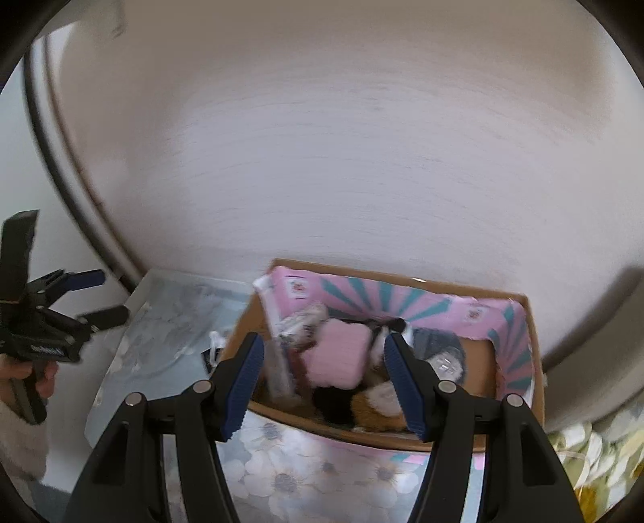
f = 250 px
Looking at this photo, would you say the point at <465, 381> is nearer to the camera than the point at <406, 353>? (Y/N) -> N
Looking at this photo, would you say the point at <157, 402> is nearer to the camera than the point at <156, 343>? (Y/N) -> Y
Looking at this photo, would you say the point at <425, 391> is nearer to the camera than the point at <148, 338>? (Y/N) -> Y
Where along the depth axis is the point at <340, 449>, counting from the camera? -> 23.0cm
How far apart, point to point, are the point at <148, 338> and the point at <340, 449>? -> 37.0cm
